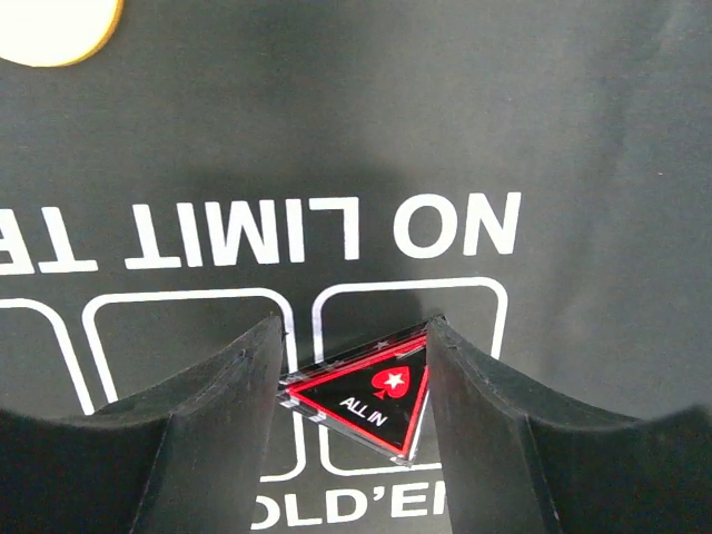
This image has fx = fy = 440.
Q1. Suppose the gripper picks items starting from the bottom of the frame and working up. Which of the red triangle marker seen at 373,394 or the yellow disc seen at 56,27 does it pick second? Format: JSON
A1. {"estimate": "the yellow disc"}

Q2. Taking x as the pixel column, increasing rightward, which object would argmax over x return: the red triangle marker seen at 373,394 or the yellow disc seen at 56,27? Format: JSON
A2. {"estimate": "the red triangle marker"}

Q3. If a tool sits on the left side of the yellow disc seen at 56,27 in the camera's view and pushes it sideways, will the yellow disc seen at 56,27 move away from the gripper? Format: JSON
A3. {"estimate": "no"}

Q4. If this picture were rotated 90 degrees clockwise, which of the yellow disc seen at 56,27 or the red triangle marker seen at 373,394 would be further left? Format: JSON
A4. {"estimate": "the red triangle marker"}

